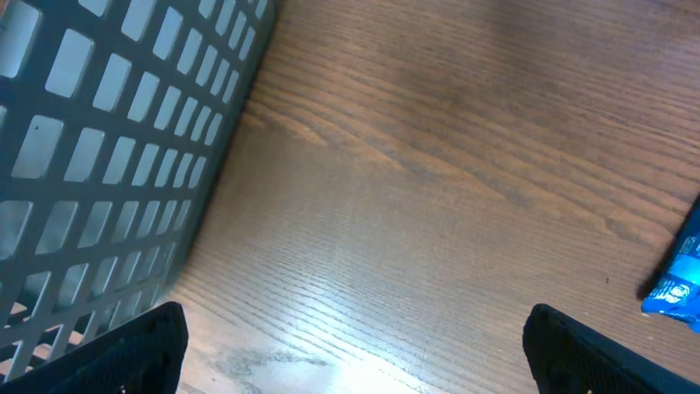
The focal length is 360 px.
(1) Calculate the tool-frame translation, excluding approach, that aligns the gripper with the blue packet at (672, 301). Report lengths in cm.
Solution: right by 24.2 cm, then down by 11.5 cm
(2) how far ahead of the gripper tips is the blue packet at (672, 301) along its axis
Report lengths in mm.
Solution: 134 mm
